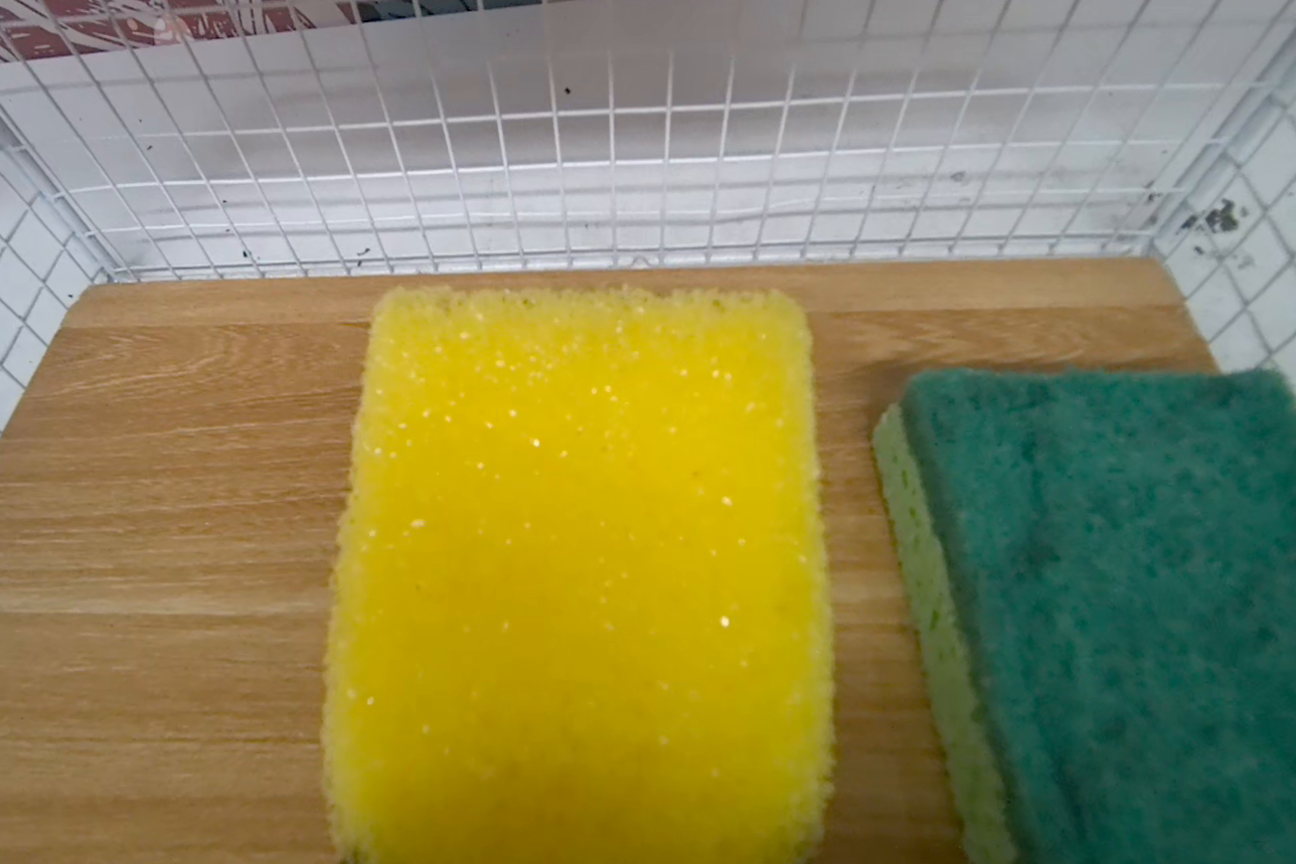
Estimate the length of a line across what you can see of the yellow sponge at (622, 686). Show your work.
True size ~ 6.5 cm
Opposite edges: (328, 686), (830, 686)
Size in the image = 830 - 328 = 502 px
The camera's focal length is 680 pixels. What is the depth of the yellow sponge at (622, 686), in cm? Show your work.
Depth = focal length * true size / size in the image = 680 * 6.5 / 502 = 8.8 cm
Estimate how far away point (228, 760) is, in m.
0.12
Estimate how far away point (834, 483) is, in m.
0.14
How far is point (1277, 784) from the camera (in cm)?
9.4
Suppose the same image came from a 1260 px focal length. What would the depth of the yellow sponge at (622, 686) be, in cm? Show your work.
Depth = focal length * true size / size in the image = 1260 * 6.5 / 502 = 16.3 cm
